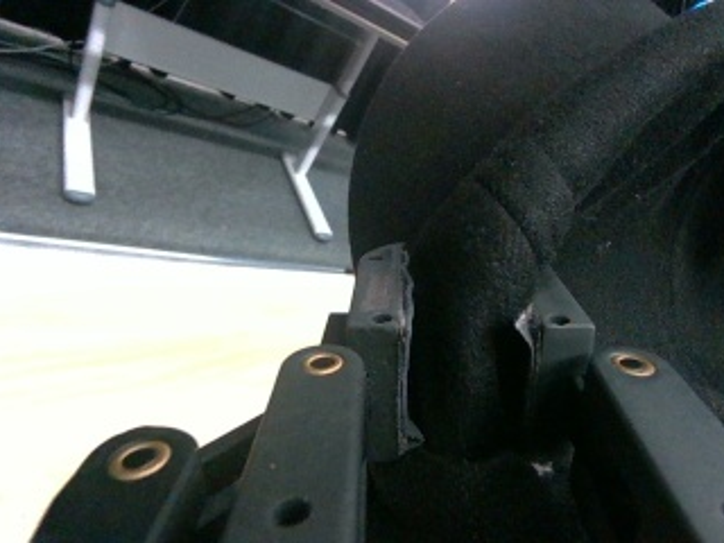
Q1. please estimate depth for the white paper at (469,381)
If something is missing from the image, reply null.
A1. null

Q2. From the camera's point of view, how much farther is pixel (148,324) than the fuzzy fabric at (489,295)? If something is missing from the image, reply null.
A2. 33.2 centimeters

